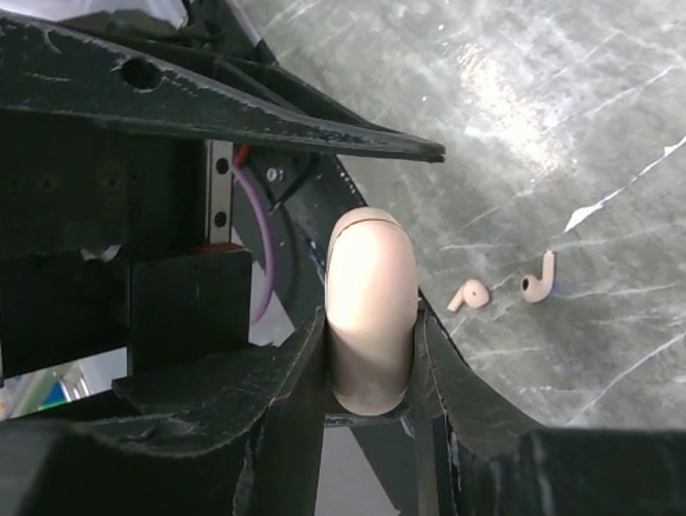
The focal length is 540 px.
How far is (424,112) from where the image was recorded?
1.149 ft

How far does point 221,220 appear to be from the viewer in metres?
0.21

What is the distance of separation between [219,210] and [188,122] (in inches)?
2.66

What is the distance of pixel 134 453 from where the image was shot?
0.04 metres

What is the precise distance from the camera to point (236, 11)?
0.46 m

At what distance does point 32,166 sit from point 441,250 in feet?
0.82

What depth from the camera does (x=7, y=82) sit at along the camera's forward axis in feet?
0.42

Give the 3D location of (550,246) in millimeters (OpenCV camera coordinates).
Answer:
(119, -7, 302)

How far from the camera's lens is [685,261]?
10.09 inches

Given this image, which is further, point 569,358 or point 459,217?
point 459,217

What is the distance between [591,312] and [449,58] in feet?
0.58

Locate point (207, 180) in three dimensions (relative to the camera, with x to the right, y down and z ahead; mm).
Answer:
(-48, -28, 200)

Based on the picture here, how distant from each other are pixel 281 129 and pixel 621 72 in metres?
0.21

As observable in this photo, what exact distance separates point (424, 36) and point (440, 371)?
0.974 ft

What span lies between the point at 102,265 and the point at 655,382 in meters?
0.27

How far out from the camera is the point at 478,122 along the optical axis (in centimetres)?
32.5

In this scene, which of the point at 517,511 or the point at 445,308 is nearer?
the point at 517,511

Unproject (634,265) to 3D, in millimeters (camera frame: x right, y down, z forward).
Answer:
(154, 4, 273)

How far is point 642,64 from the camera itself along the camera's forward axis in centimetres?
26.2

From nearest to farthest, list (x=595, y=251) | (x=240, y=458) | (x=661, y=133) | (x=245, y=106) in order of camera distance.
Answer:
1. (x=240, y=458)
2. (x=245, y=106)
3. (x=661, y=133)
4. (x=595, y=251)

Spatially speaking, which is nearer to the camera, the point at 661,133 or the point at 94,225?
the point at 94,225

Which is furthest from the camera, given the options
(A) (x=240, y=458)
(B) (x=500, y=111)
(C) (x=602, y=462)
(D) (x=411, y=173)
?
(D) (x=411, y=173)

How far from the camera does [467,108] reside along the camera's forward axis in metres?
0.33
